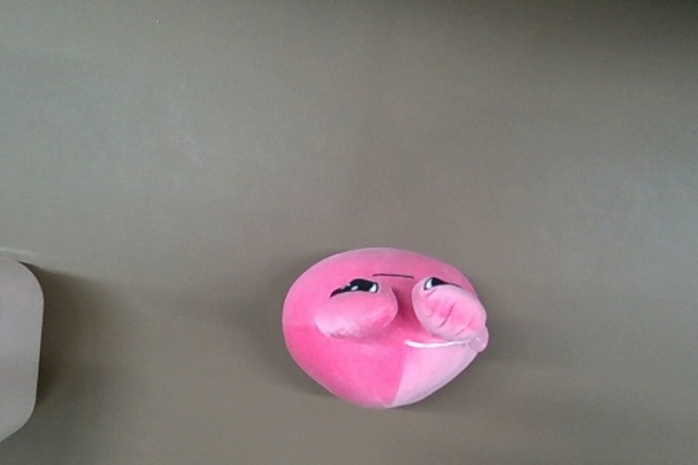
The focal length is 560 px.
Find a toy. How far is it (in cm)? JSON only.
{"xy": [381, 322], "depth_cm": 40.3}
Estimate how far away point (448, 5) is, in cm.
55.3
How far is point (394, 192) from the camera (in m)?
0.574
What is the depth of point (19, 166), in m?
0.591
